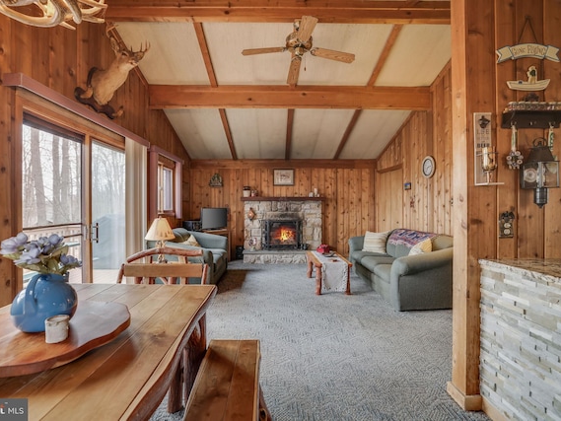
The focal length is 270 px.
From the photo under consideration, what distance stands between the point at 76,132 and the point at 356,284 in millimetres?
4098

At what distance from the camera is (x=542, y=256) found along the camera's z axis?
1697 mm

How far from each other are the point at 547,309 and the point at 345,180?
557cm

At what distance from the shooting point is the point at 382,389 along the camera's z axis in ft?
6.07

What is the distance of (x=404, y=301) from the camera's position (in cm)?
314

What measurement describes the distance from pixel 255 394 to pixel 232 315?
1.92 m

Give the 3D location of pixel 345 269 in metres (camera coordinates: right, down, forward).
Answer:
(0.89, 0.81, 3.75)

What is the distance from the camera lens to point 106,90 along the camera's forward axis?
9.37 ft

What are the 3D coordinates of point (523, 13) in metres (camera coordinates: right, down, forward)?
(1.50, -1.22, 1.71)

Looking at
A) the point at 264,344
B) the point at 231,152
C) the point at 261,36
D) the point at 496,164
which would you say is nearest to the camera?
the point at 496,164

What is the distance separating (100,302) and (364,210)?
246 inches

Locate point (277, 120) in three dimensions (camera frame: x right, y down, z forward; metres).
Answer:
(-0.06, -1.74, 5.25)

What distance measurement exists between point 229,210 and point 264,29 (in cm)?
410

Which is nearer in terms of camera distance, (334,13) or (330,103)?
(334,13)

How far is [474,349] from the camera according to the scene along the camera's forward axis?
5.55 ft

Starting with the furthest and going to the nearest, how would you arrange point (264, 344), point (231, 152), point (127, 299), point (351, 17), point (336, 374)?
1. point (231, 152)
2. point (351, 17)
3. point (264, 344)
4. point (336, 374)
5. point (127, 299)

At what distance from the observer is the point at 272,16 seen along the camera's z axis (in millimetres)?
2780

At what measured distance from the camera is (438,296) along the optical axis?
125 inches

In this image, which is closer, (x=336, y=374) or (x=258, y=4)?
(x=336, y=374)

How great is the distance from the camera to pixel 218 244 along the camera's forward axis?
5.06m

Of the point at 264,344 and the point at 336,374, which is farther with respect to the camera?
the point at 264,344

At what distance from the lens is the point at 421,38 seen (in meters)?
3.54

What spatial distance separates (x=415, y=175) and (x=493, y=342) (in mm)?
3877
